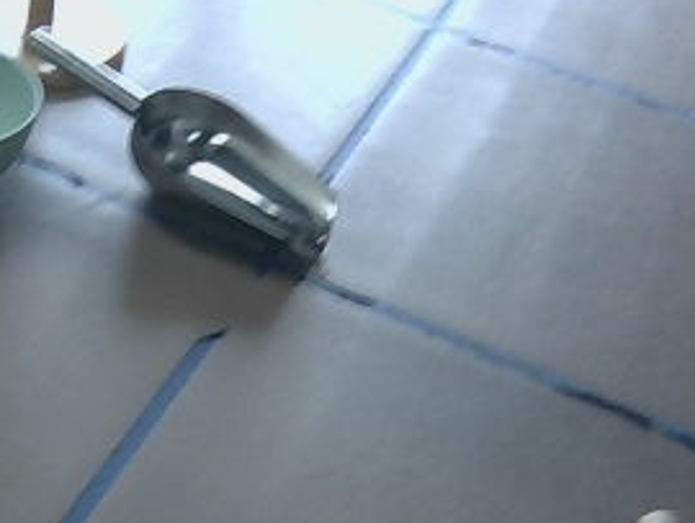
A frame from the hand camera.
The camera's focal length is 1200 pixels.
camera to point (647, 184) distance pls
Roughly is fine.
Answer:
95 cm
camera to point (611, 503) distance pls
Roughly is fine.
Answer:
67 cm
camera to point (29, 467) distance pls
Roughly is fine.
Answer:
59 cm
